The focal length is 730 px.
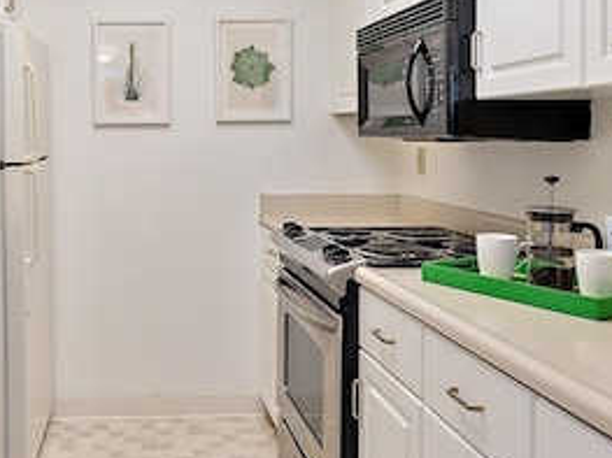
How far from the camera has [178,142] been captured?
3.23 meters

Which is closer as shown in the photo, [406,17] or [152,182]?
[406,17]

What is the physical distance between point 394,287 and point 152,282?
5.57 ft

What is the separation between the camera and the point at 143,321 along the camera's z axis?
3289mm

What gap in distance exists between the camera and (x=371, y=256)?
2.17 meters

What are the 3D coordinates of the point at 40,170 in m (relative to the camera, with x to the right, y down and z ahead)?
(-1.05, -0.23, 2.76)

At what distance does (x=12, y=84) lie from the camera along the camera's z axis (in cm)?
229

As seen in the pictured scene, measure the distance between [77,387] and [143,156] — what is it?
108cm

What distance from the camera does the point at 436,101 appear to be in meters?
2.16

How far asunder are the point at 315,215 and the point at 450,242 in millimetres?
930

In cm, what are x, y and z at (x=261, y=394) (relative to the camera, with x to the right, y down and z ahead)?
(-22, 73, 341)

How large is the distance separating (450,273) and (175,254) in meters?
1.71

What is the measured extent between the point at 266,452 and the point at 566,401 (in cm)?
209

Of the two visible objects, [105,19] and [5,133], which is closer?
[5,133]

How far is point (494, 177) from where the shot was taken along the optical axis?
2.67 m

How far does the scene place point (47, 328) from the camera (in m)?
2.96

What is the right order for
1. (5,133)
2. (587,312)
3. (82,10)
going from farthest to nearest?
(82,10) > (5,133) > (587,312)

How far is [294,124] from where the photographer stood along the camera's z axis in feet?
11.0

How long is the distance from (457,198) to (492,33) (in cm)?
101

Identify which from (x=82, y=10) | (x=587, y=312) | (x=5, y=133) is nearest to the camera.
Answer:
(x=587, y=312)

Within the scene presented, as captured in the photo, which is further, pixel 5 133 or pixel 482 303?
pixel 5 133

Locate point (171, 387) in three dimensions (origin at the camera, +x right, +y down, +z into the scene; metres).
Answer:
(-0.63, 0.71, 3.35)

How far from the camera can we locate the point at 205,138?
326 centimetres
